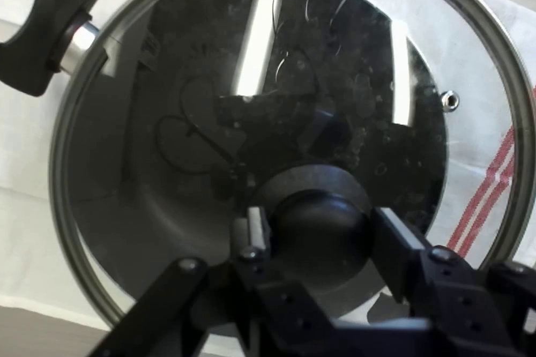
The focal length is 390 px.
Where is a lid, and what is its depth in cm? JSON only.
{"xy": [236, 89], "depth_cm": 19.3}
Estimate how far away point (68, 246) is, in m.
0.212
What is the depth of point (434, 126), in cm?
20.2
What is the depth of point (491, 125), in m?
0.355
